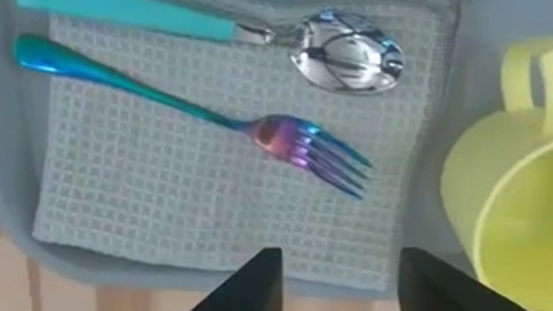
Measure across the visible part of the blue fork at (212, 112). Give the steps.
Actual size ≈ 19.8 cm
Opposite edges: (20, 36), (367, 173)
Size in the image = √((367 - 20)² + (173 - 36)²) = 373 px
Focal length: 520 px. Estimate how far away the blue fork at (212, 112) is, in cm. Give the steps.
Depth = focal length · actual size / size in the image = 520 · 19.8 / 373 = 27.6 cm
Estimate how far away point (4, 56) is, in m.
0.277
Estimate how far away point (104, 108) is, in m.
0.284
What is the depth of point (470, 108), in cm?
27.9
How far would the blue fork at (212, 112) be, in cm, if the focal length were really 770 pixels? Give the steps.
Depth = focal length · actual size / size in the image = 770 · 19.8 / 373 = 40.9 cm
